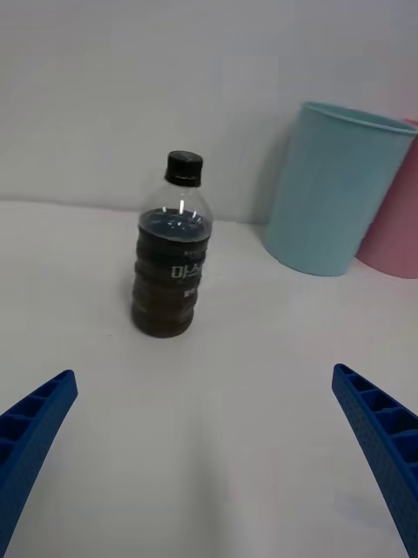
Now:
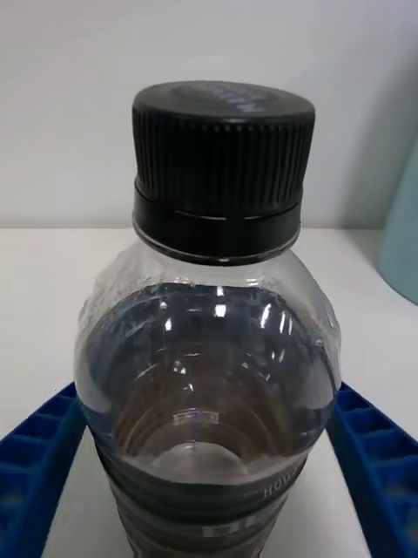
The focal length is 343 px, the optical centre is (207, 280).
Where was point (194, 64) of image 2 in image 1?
[166, 119]
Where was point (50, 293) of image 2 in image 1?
[72, 240]
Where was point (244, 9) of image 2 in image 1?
[195, 96]
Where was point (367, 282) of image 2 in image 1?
[256, 251]
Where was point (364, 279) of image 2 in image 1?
[255, 249]
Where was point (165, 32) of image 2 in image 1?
[152, 101]
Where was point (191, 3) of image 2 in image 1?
[167, 90]
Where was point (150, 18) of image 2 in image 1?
[144, 94]
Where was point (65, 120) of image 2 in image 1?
[85, 140]
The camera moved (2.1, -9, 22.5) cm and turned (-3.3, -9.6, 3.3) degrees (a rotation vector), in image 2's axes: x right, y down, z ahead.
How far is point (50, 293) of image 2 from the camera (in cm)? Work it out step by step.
Match in image 1: (72, 240)
Lens distortion: small
Without the rotation = (72, 240) rotated by (3.3, 9.6, -3.3) degrees = (132, 228)
Shift in x = 132 − 50 = 82 px
Pixels from centre = 132 − 207 = -75 px
Depth = (focal length × move right − pixels from centre × move ahead) ÷ shift = (343 × 2.1 − (-75) × 22.5) ÷ 82 = (720.3 − (-1687.5)) ÷ 82 = 2407.8 ÷ 82 = 29.4 cm
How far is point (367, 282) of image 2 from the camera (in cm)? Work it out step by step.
Match in image 1: (256, 251)
Lens distortion: small
Without the rotation = (256, 251) rotated by (3.3, 9.6, -3.3) degrees = (315, 225)
Shift in y = 225 − 282 = -57 px
Pixels from centre = 225 − 280 = -55 px
Depth = (focal length × move down − pixels from centre × move ahead) ÷ shift = (343 × (-9) − (-55) × 22.5) ÷ (-57) = (-3087 − (-1237.5)) ÷ (-57) = -1849.5 ÷ (-57) = 32.4 cm
